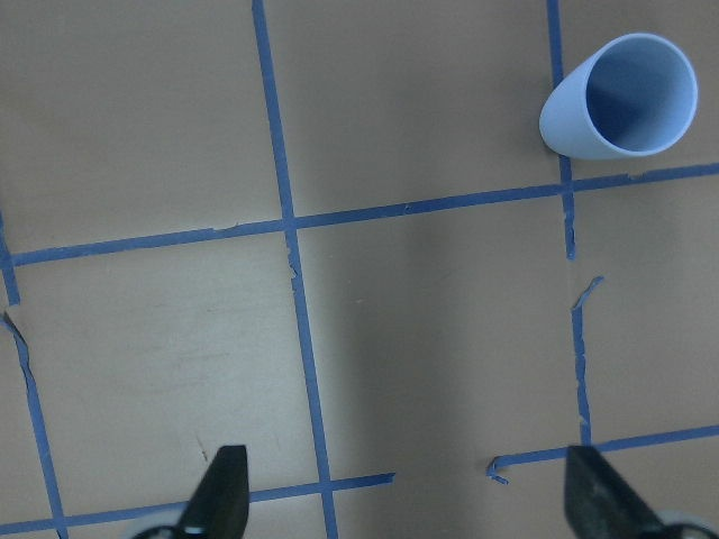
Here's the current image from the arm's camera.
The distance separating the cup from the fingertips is 0.36 metres.
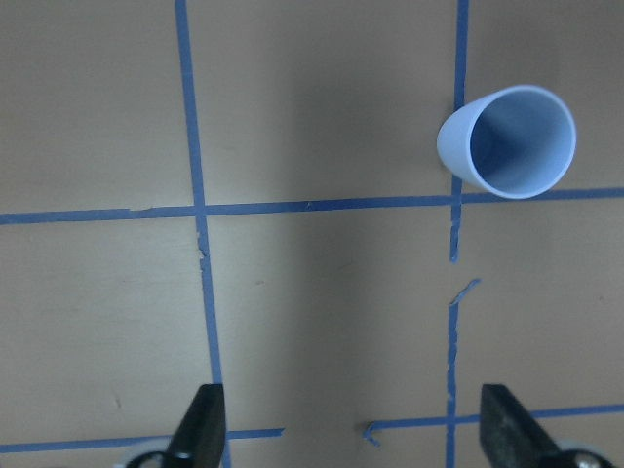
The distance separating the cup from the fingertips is 0.31 metres.
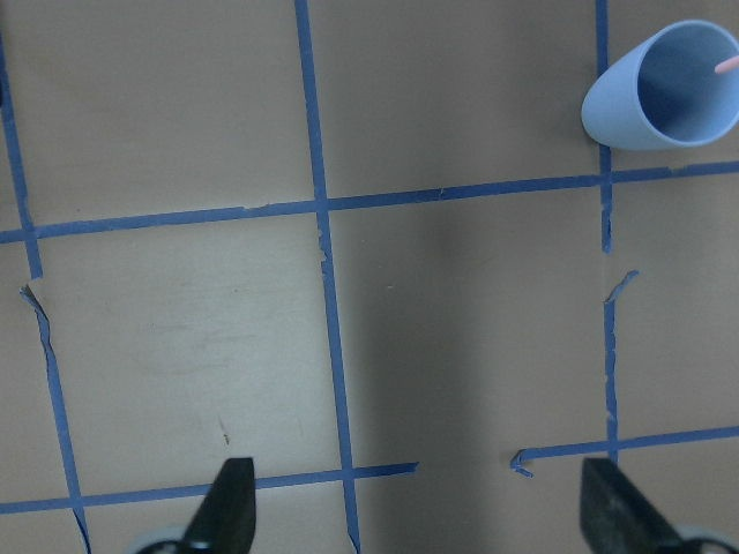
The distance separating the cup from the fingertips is 0.39 metres.
